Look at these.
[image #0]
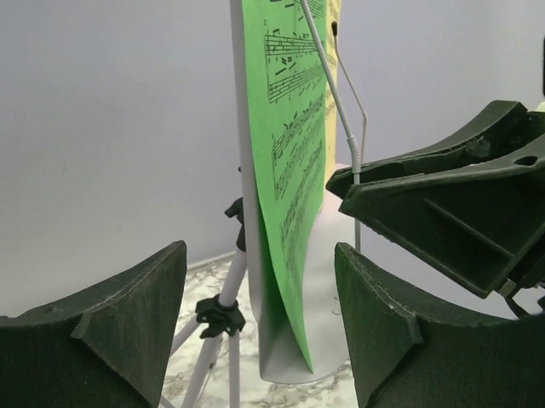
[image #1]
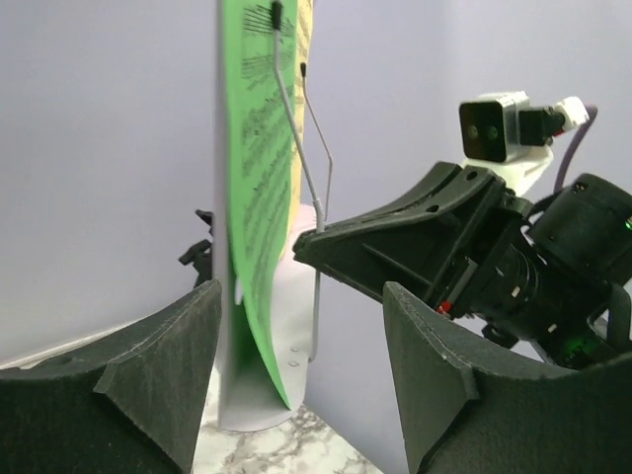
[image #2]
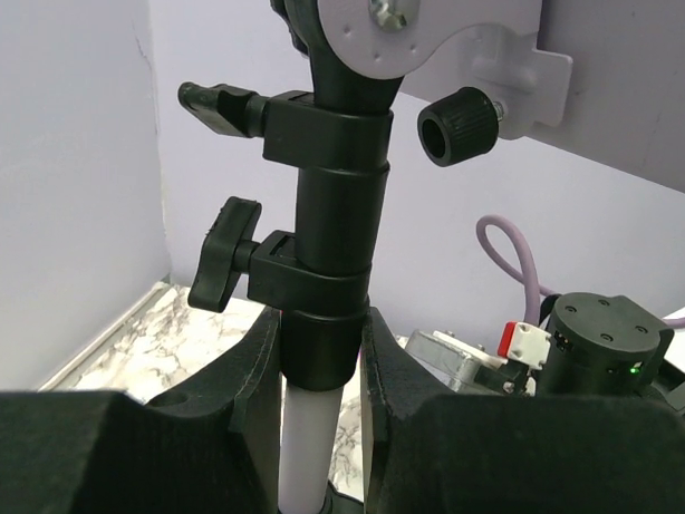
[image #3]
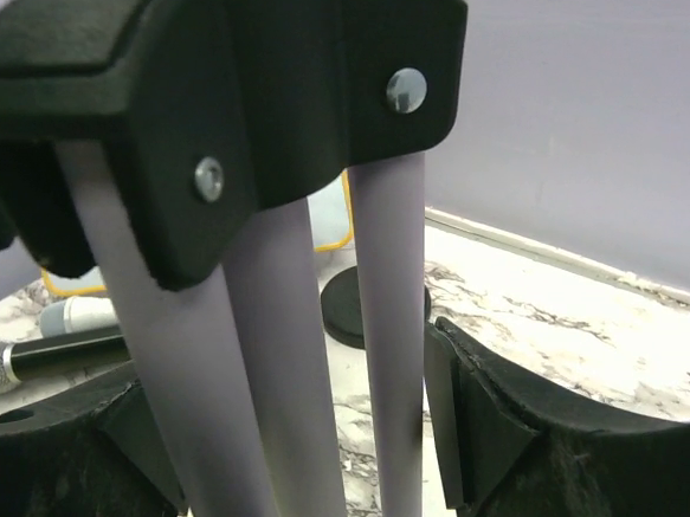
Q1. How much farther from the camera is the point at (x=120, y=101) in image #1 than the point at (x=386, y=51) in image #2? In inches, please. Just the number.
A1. 19.4

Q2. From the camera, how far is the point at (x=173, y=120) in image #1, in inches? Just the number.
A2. 26.8

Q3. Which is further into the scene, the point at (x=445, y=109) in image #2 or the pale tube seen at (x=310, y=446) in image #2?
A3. pale tube seen at (x=310, y=446) in image #2

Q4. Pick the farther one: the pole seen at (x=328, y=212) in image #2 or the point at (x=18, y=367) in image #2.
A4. point at (x=18, y=367) in image #2

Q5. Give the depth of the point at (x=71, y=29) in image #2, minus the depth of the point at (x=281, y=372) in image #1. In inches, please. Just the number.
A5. 12.6

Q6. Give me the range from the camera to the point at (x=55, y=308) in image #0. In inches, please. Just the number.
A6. 3.0

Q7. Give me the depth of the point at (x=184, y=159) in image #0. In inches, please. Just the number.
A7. 27.2

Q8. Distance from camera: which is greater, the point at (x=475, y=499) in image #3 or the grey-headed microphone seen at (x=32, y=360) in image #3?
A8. grey-headed microphone seen at (x=32, y=360) in image #3

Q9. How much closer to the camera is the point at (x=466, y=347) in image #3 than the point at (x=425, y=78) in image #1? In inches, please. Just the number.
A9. 21.8

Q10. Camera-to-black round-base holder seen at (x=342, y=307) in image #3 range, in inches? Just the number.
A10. 17.9

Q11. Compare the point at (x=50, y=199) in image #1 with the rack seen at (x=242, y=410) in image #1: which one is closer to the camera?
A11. rack seen at (x=242, y=410) in image #1

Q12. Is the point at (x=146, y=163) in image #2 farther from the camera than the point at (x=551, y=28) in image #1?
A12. Yep

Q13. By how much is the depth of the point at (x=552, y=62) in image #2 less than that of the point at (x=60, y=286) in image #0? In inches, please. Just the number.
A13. 21.5

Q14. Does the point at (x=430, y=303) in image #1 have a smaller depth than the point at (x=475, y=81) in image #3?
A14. Yep

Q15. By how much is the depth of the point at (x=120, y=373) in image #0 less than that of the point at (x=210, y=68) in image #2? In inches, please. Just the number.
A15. 23.2

